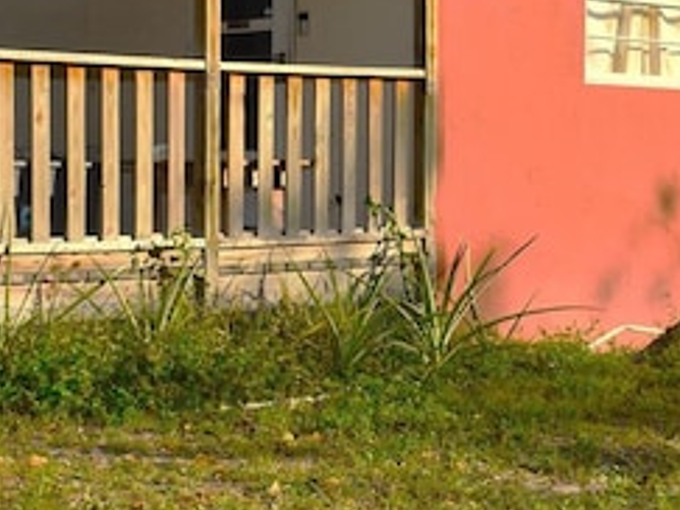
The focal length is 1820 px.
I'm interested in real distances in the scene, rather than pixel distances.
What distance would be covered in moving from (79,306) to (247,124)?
8.39 feet

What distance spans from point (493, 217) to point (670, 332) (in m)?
1.16

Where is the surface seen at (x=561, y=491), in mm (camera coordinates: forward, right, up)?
(6682, 802, -856)

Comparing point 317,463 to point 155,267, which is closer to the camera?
point 317,463

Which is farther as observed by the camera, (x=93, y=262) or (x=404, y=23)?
(x=404, y=23)

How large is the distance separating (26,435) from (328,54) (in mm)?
3910

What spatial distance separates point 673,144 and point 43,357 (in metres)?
5.04

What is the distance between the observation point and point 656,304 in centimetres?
1130

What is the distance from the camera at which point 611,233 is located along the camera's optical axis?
11.0 m

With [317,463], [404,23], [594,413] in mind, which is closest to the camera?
[317,463]

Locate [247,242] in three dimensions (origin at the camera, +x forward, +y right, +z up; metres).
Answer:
(9.08, -0.46, 0.06)

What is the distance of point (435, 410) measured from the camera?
8055 millimetres

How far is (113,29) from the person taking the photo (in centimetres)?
1162

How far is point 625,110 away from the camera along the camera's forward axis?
1106 centimetres

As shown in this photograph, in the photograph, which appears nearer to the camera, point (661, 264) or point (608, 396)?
point (608, 396)

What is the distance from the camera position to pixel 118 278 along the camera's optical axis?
8518mm

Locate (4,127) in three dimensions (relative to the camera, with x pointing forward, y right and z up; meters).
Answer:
(8.06, -1.49, 0.57)

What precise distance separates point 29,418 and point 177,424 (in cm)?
61

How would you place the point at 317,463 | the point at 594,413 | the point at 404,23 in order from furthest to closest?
the point at 404,23 → the point at 594,413 → the point at 317,463

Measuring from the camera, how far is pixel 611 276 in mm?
11023

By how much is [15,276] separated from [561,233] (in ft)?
12.5

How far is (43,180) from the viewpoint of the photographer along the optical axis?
7.96 metres

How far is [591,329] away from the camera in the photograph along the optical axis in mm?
10842
